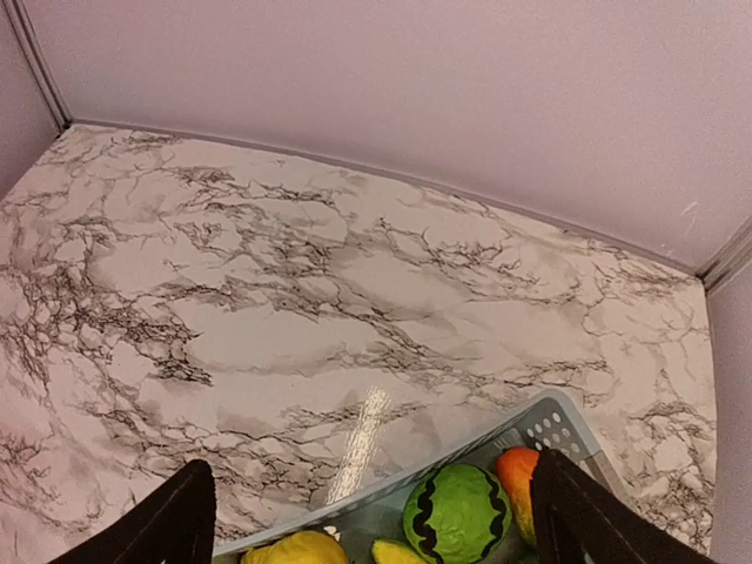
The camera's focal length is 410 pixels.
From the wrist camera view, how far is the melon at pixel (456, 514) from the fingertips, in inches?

7.2 inches

